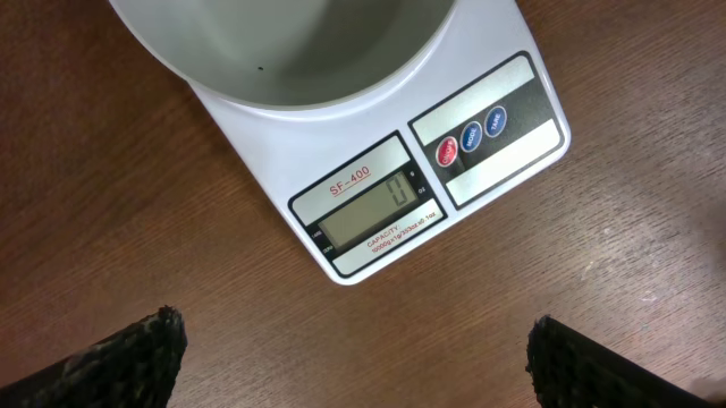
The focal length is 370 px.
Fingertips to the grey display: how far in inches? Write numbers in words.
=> Four inches
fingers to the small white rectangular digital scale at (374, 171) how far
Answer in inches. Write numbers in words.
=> Four inches
